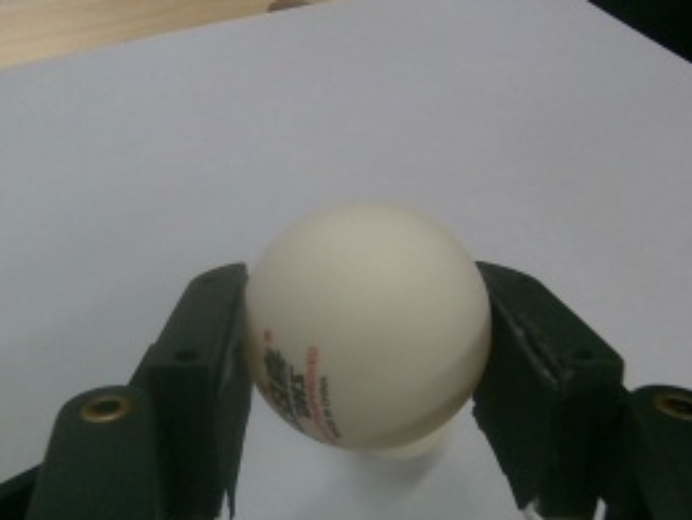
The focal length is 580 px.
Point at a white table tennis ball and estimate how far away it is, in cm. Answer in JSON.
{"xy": [368, 304], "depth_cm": 6.5}
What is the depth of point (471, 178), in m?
0.314
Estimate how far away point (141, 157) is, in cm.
27.2
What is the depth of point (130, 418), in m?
0.065
